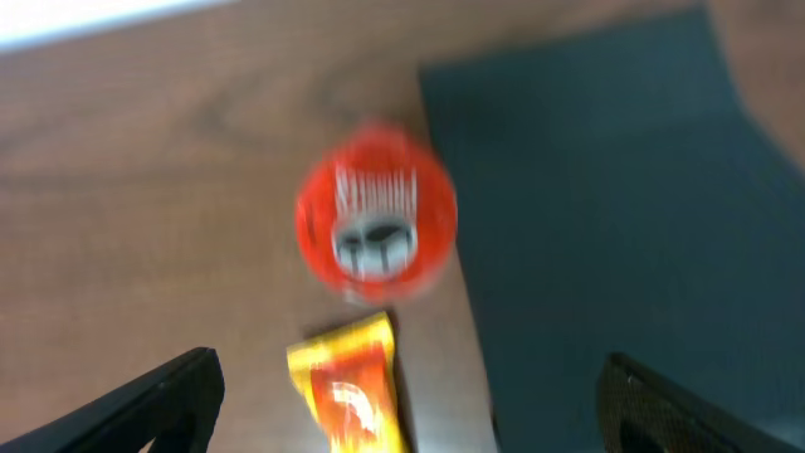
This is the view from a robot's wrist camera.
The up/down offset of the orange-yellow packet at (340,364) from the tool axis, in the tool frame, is 0.110 meters down.
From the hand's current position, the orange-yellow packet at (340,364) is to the left.
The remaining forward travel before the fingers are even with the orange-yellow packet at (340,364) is 0.113 meters.
